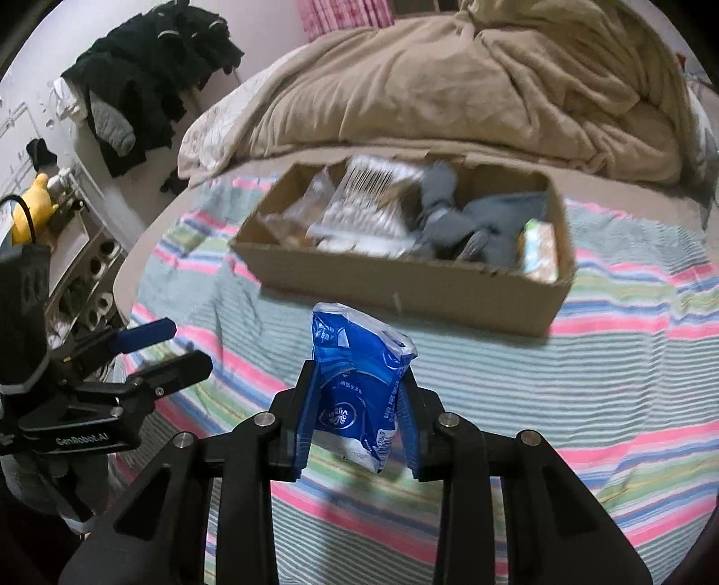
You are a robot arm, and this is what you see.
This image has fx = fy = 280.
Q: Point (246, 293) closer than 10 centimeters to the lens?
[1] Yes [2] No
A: 2
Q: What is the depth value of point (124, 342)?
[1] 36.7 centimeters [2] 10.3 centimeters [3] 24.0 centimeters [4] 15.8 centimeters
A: 4
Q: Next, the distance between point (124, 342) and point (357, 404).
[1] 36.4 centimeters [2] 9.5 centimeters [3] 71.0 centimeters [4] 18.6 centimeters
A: 4
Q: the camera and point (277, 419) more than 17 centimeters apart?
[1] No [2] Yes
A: 1
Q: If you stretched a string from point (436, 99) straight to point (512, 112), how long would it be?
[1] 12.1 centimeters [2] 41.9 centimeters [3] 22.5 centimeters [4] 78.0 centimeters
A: 1
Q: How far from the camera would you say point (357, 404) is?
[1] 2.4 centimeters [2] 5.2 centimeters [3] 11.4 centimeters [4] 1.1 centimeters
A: 3
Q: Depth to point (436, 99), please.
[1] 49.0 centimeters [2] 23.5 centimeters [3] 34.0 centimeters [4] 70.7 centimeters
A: 3
